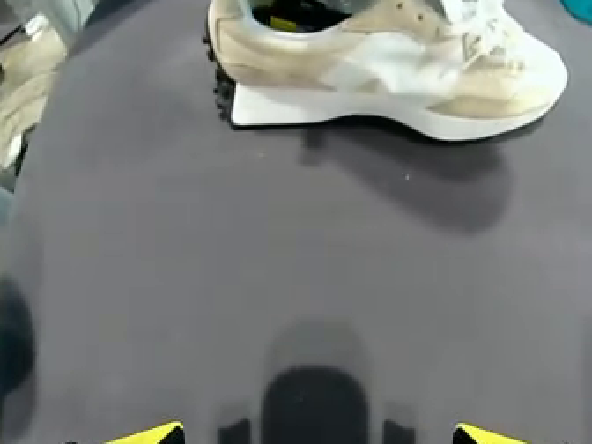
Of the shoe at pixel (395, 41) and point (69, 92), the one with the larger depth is point (69, 92).
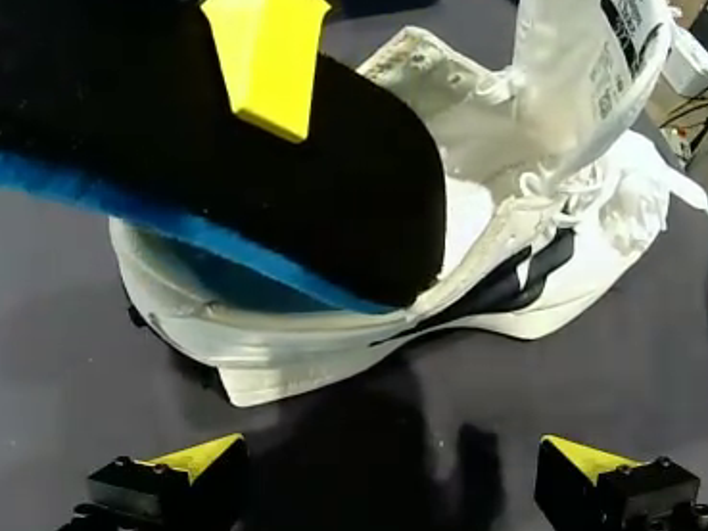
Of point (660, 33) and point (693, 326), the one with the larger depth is point (693, 326).
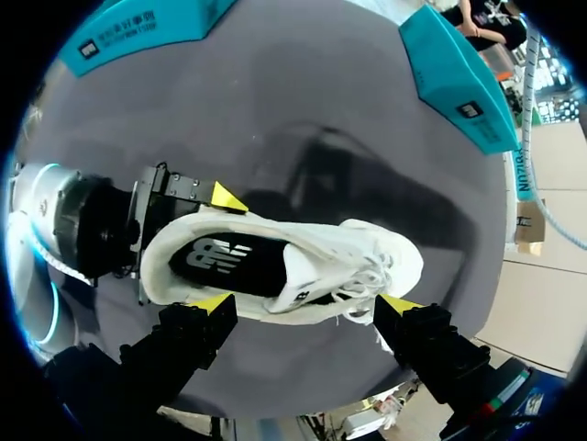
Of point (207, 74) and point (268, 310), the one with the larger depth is point (207, 74).
